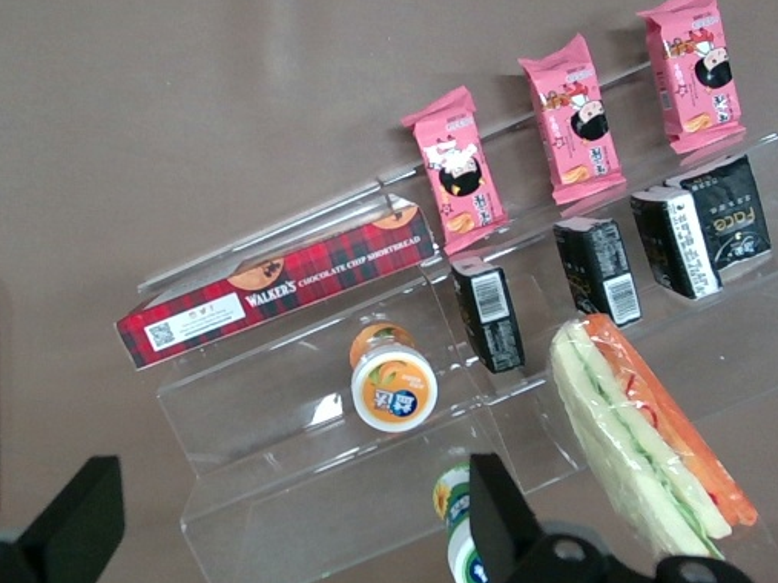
From the fingertips, how far forward (along the gripper axis) is the small dark cartons at (x=602, y=270)? Use centimetres.
=> 25 cm.
Exercise: find the lateral displacement from the fingertips to the small dark cartons at (x=602, y=270). Use centimetres.
=> 19 cm right.
